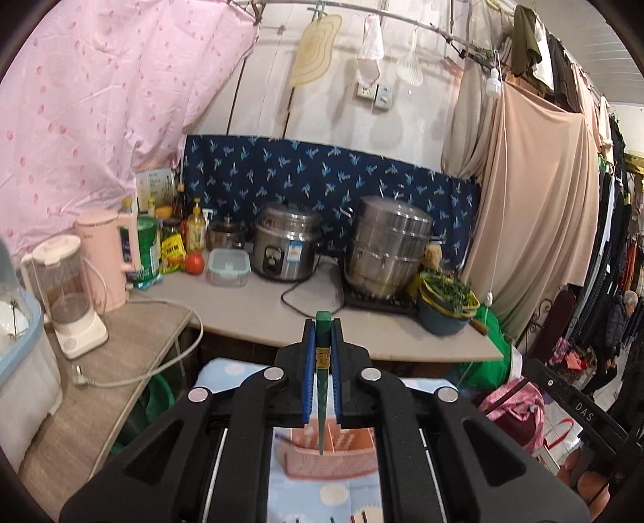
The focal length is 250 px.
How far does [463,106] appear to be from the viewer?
929 mm

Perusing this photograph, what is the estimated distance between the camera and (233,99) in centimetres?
97.9

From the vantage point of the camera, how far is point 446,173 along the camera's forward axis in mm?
1122

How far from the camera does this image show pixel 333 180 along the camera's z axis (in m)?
1.04

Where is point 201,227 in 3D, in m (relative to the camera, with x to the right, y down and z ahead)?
(-0.502, -0.139, 0.935)

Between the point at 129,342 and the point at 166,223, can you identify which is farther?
the point at 166,223

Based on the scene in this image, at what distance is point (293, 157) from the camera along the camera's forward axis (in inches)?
39.44

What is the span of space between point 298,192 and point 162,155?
0.65 metres

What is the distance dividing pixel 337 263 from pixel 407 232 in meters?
0.50

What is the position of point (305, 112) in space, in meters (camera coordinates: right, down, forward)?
(-0.082, -0.706, 1.028)

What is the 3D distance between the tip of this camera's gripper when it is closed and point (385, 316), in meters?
0.76

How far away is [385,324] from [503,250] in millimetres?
774

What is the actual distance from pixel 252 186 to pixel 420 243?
29.78 inches

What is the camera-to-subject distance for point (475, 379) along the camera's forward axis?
834 millimetres

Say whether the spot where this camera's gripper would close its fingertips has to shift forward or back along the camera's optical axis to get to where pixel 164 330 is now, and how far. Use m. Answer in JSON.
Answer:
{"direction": "forward", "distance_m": 0.364}

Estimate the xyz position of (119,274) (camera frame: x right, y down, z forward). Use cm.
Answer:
(-54.0, 3.5, 49.2)

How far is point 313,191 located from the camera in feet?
3.49

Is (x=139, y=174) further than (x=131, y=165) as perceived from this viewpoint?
Yes

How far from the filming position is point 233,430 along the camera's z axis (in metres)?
0.05

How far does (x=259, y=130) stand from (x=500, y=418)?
1.77 metres

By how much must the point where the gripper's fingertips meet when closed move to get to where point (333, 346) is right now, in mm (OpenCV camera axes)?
(5, 2, -28)

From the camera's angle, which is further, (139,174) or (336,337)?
(139,174)

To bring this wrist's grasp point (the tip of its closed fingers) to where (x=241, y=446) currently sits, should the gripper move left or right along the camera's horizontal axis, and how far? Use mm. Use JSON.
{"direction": "left", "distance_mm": 20}

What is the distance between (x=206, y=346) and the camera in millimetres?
765

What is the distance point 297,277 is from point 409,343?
1.524 ft

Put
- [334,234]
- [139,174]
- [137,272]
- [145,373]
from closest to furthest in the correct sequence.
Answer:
[145,373], [137,272], [139,174], [334,234]

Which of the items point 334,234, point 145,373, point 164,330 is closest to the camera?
point 145,373
